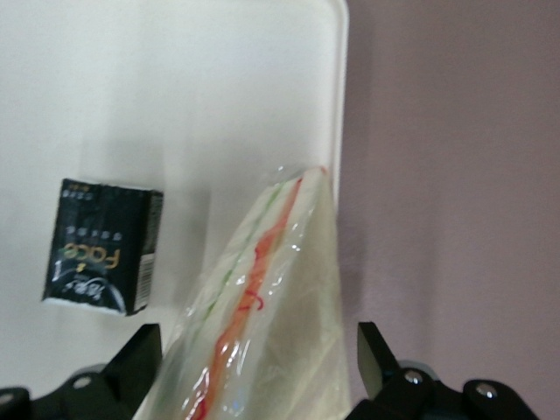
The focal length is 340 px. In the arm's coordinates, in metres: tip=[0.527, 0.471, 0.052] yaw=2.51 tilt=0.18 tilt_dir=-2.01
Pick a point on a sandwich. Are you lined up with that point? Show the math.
Sandwich: pixel (262, 306)
Where the gripper would land: (262, 326)
Offset right in the image ≈ 0.001 m
Offset up in the image ≈ 0.012 m
Image right, in the arm's axes = (cos(yaw), sin(yaw)) = (cos(2.51), sin(2.51)) = (-0.807, 0.590)
Image up, in the arm's axes = (-sin(yaw), cos(yaw)) = (-0.590, -0.807)
Move = offset right · image right + offset up · image up = 0.001 · (-0.807, 0.590) + 0.012 · (-0.590, -0.807) = (-0.008, -0.009) m
Goal = tip + move = (0.527, 0.471) + (-0.008, -0.009) = (0.519, 0.462) m
Length of the move = √((-0.008)² + (-0.009)²) = 0.012 m
Lined up (within 0.02 m)? 0.012 < 0.02, so yes
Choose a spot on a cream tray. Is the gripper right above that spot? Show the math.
Cream tray: pixel (175, 105)
Where the gripper would land: (262, 326)
Offset right in the image ≈ -0.063 m
Offset up in the image ≈ 0.126 m
Image right, in the arm's axes = (cos(yaw), sin(yaw)) = (cos(2.51), sin(2.51)) = (-0.807, 0.590)
Image up, in the arm's axes = (-sin(yaw), cos(yaw)) = (-0.590, -0.807)
Move = offset right · image right + offset up · image up = -0.063 · (-0.807, 0.590) + 0.126 · (-0.590, -0.807) = (-0.023, -0.139) m
Goal = tip + move = (0.527, 0.471) + (-0.023, -0.139) = (0.504, 0.332) m
Length of the move = √((-0.023)² + (-0.139)²) = 0.141 m
Lined up (within 0.02 m)? 0.141 ≥ 0.02, so no
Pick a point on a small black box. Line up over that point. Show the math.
Small black box: pixel (102, 249)
Where the gripper would land: (262, 326)
Offset right in the image ≈ -0.094 m
Offset up in the image ≈ 0.034 m
Image right, in the arm's axes = (cos(yaw), sin(yaw)) = (cos(2.51), sin(2.51)) = (-0.807, 0.590)
Image up, in the arm's axes = (-sin(yaw), cos(yaw)) = (-0.590, -0.807)
Move = offset right · image right + offset up · image up = -0.094 · (-0.807, 0.590) + 0.034 · (-0.590, -0.807) = (0.056, -0.083) m
Goal = tip + move = (0.527, 0.471) + (0.056, -0.083) = (0.583, 0.388) m
Length of the move = √(0.056² + (-0.083)²) = 0.100 m
Lined up before moving (within 0.02 m)? 0.100 ≥ 0.02, so no
